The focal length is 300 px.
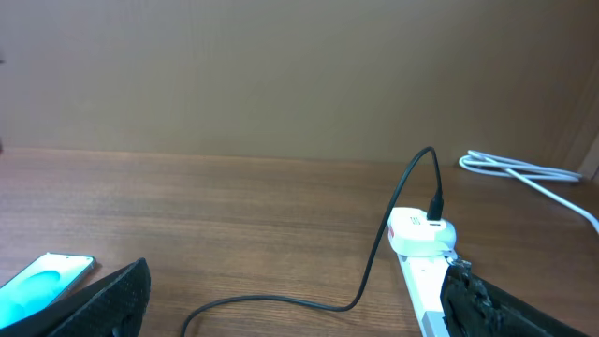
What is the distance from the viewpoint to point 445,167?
0.618 m

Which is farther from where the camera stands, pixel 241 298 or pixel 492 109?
pixel 492 109

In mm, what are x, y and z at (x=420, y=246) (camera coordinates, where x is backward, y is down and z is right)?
(-333, 87, 136)

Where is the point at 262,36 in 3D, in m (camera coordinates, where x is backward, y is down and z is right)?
(-0.539, -0.233, -0.061)

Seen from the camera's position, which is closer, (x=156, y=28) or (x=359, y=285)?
(x=359, y=285)

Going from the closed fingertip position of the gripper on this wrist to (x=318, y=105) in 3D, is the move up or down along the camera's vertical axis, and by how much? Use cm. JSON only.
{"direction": "up", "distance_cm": 15.6}

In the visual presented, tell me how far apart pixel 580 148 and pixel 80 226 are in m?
0.885

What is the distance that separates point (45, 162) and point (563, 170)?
1018 millimetres

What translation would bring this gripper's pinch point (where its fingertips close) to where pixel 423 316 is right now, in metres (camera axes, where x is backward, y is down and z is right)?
(-0.188, 0.105, 0.119)

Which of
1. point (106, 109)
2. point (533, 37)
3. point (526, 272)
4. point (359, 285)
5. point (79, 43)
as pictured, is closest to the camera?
point (359, 285)

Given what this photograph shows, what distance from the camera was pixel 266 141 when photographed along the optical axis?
2.061 feet

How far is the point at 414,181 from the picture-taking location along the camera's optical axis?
0.560 m

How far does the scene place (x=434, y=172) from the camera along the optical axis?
595 mm

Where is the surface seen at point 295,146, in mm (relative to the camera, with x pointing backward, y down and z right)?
(-630, -44, -3)

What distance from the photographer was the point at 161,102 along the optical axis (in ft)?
1.969

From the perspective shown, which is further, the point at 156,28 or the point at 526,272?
the point at 156,28

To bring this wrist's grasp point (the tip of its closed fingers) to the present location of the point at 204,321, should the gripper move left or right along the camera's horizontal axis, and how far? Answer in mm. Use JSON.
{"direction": "left", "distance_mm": 88}

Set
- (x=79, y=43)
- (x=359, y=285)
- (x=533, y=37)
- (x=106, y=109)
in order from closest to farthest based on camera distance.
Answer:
(x=359, y=285) → (x=533, y=37) → (x=79, y=43) → (x=106, y=109)

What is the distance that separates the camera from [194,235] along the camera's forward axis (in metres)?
0.405

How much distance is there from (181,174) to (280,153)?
0.200 metres

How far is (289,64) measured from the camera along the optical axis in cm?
55.8

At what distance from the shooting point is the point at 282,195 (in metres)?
0.504

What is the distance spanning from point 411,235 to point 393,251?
59 millimetres

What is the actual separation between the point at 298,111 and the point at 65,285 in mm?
440

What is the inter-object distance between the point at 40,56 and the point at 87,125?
145 mm

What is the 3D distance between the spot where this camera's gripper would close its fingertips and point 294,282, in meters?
0.258

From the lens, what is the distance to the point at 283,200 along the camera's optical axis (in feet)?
1.603
